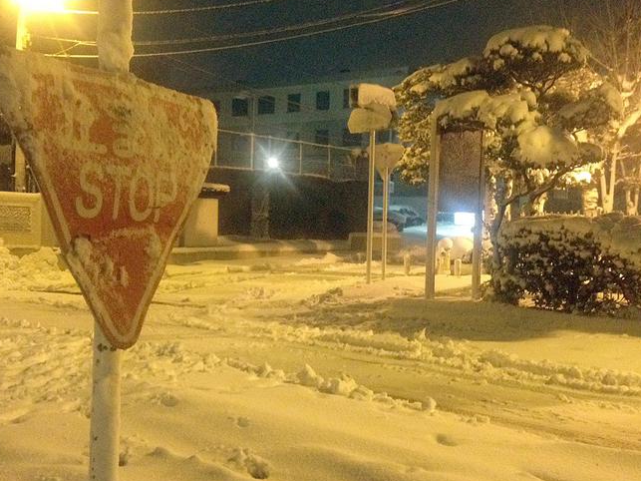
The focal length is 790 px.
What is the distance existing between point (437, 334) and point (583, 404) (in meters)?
3.64

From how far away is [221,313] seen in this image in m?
13.4

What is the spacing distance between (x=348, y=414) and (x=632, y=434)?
7.75ft

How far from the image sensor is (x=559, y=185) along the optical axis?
720 inches

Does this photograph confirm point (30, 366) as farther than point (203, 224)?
No

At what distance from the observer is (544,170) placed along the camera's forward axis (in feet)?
52.5

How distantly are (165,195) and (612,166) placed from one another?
2423 cm

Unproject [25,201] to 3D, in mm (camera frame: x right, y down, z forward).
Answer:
(-9075, -1212, 24120)

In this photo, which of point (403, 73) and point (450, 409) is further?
point (403, 73)

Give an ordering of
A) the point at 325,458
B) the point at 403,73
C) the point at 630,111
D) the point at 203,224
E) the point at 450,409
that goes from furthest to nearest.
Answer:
the point at 403,73, the point at 203,224, the point at 630,111, the point at 450,409, the point at 325,458

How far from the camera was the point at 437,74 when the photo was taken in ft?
71.5

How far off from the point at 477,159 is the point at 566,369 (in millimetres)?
5887

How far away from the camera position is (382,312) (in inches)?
508

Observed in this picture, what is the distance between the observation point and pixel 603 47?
24.7 metres

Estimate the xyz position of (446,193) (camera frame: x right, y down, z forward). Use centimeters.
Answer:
(227, -85, 1443)

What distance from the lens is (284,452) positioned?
5.29 metres

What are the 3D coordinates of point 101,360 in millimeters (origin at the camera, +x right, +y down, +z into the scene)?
(-725, 397, 2593)

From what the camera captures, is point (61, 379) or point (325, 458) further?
point (61, 379)

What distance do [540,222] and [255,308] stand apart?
203 inches

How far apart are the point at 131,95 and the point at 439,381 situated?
6373 millimetres

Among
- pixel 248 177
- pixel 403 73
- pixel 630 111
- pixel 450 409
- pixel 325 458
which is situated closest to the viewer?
pixel 325 458

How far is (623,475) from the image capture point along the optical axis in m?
5.28

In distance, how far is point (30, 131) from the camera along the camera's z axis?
2.31m
